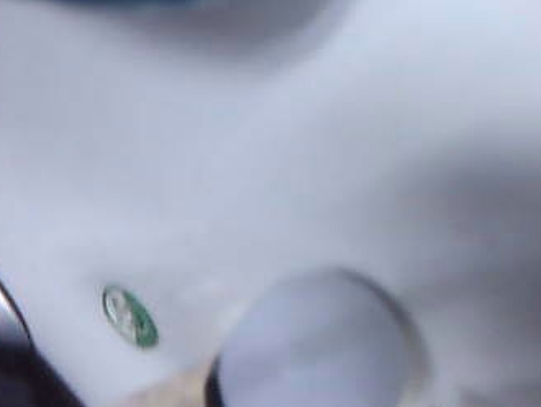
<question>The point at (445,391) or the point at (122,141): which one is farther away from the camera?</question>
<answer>point at (122,141)</answer>
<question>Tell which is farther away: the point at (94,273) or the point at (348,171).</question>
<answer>point at (94,273)</answer>
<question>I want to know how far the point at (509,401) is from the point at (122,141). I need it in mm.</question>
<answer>78</answer>
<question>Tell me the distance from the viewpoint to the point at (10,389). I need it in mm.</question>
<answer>246</answer>
